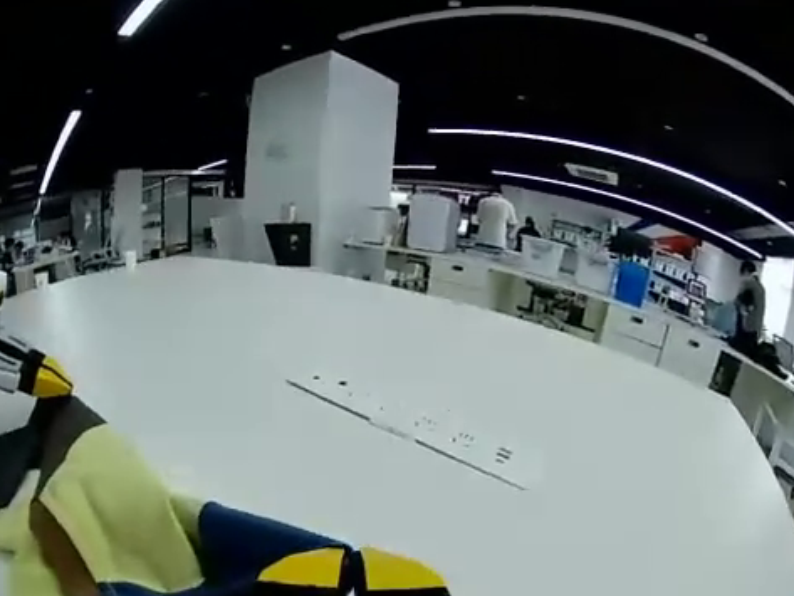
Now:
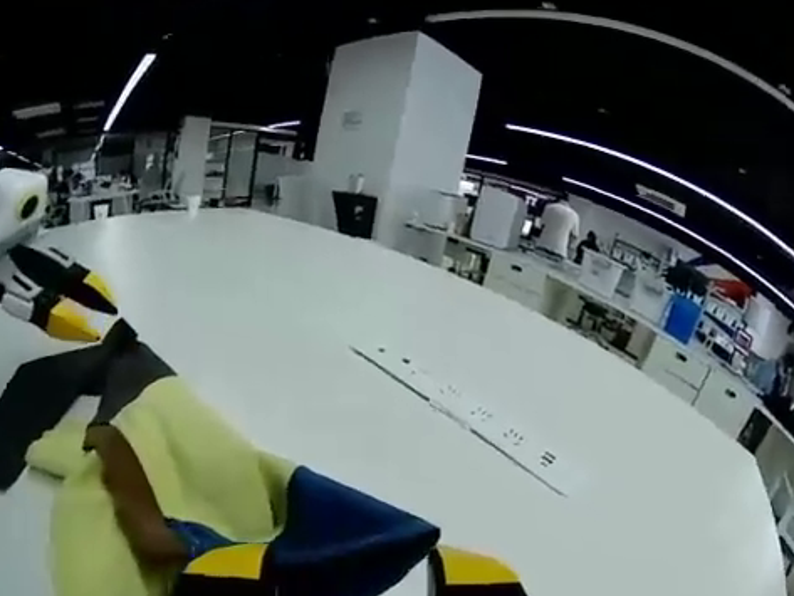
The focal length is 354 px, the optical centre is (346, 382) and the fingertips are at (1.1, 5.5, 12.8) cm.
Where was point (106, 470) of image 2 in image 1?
[41, 545]
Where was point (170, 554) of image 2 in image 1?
out of view
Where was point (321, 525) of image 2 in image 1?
[228, 561]
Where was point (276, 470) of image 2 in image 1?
[186, 512]
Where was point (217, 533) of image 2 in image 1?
[146, 588]
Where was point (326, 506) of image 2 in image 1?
[232, 540]
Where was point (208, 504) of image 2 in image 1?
[136, 559]
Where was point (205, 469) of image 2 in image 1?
[126, 524]
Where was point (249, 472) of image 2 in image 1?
[166, 518]
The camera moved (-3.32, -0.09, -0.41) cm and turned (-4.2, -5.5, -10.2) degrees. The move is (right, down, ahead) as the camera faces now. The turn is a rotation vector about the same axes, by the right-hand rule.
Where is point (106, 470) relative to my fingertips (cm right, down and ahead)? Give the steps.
Match in image 1: (41, 545)
Lens distortion: too large to triangulate
Depth: about 15.6 cm
Right of the camera: about -13.0 cm
Down from the camera: about 4.8 cm
Offset = (right, down, depth) - fingertips = (-13.0, 4.8, 15.6) - (1.1, 5.5, 12.8) = (-14.1, -0.7, 2.8) cm
Between the fingers? no
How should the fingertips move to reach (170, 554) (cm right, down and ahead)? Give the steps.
Match in image 1: out of view, so can't triangulate
Depth: about 13.6 cm
Right of the camera: about -8.2 cm
Down from the camera: about 8.0 cm
Offset = (right, down, depth) - fingertips = (-8.2, 8.0, 13.6) - (1.1, 5.5, 12.8) = (-9.3, 2.5, 0.8) cm
Between the fingers? no
